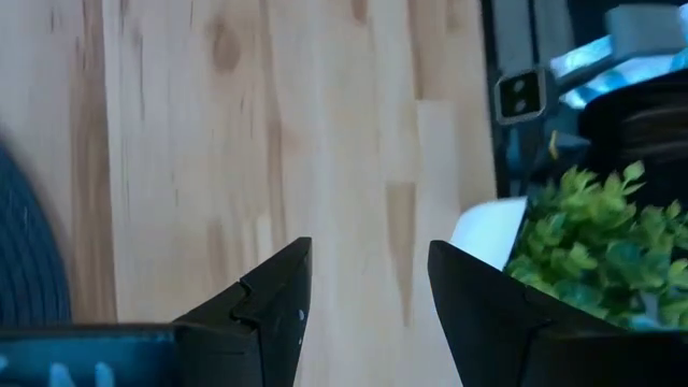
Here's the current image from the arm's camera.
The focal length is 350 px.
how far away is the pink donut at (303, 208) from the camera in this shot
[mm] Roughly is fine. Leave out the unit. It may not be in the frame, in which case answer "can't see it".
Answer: can't see it
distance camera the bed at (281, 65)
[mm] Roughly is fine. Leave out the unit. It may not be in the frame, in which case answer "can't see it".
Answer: can't see it
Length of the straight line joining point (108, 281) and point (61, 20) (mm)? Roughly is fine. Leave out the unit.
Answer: 141
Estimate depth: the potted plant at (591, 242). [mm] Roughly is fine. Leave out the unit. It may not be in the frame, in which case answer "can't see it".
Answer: 205
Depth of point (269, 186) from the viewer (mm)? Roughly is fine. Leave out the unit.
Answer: 236
